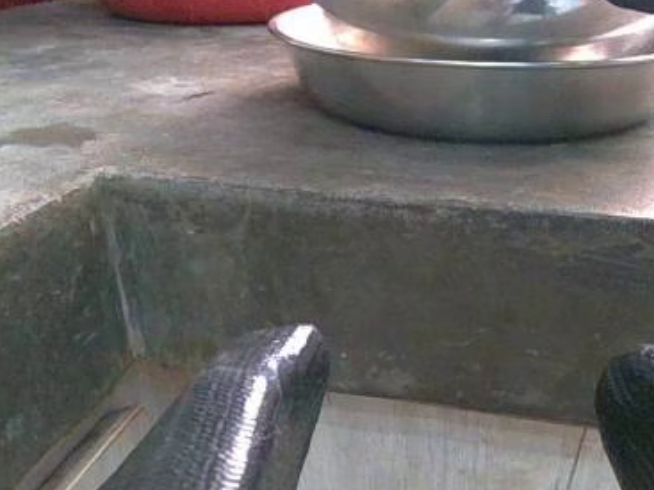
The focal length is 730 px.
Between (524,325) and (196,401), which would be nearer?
(196,401)

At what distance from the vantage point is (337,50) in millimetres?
261

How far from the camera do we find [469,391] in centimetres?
23.4

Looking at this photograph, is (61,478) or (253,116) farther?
(253,116)

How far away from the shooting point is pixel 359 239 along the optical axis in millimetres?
222

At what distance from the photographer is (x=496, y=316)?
8.61 inches

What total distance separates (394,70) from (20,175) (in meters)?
0.13

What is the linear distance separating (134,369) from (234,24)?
0.33 meters

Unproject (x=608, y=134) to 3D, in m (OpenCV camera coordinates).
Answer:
(0.107, -0.042, 0.265)

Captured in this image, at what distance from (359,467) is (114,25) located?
37.9cm

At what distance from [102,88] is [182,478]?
1.070ft

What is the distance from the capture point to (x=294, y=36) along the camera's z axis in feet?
0.99

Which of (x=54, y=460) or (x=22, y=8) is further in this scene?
(x=22, y=8)

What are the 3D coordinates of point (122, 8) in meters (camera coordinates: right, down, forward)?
(-0.144, -0.169, 0.547)

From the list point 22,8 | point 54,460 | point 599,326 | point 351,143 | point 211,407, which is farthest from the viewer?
point 22,8

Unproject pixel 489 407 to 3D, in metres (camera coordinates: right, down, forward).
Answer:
(0.054, 0.054, 0.235)

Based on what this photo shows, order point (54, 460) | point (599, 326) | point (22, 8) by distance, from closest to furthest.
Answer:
1. point (599, 326)
2. point (54, 460)
3. point (22, 8)

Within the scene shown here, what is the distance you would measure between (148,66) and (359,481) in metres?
0.25

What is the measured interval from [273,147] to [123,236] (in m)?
0.06

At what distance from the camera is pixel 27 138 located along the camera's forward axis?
0.28 meters

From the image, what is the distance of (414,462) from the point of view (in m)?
0.28

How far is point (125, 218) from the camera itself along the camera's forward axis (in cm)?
24.6

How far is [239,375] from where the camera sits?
0.08 meters
